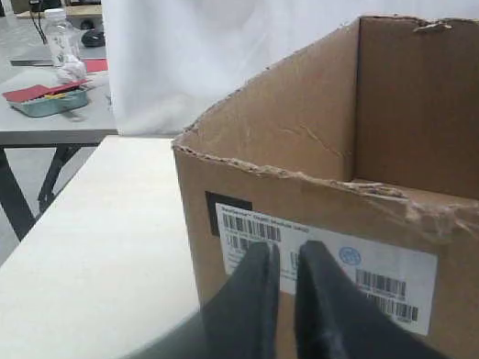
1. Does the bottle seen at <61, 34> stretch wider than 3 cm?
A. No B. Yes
B.
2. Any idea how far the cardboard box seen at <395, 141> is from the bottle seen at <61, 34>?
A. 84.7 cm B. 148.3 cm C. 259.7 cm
A.
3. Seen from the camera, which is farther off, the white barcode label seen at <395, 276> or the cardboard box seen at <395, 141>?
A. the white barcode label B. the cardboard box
B.
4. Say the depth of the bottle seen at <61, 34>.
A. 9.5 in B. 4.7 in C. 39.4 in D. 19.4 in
C.
